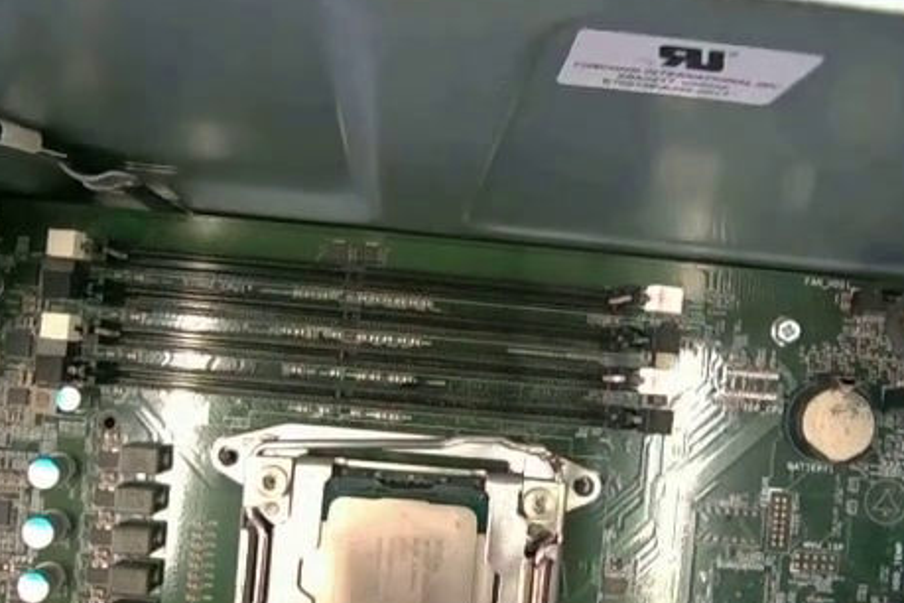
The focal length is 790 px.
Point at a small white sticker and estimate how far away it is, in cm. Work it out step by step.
Location: (607, 60)
Edges: (568, 55), (799, 80)
Size in pixels = sqrt((799 - 568)^2 + (80 - 55)^2) = 232 px
Actual size ≈ 2.9 cm
Distance from the camera = focal length * actual size / size in pixels = 790 * 2.9 / 232 = 9.9 cm
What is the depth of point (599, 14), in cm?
8.7
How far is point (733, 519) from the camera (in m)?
0.211
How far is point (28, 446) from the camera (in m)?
0.203
